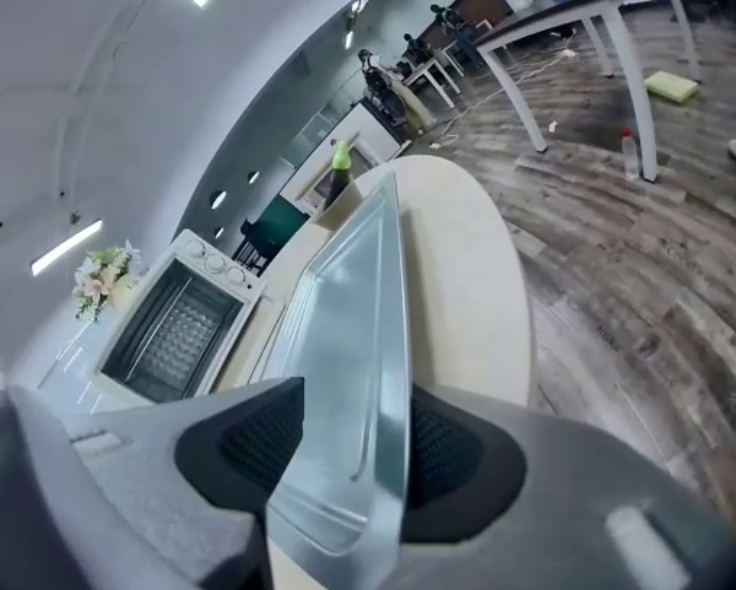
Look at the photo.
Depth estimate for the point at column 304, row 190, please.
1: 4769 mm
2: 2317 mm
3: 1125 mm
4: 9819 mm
2: 2317 mm
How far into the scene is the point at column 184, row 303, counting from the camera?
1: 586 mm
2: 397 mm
1: 586 mm
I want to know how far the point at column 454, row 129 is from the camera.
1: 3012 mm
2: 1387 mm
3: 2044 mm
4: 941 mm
3: 2044 mm
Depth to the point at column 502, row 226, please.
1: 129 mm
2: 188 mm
1: 129 mm
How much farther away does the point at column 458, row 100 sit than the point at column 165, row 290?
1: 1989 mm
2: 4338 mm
1: 1989 mm
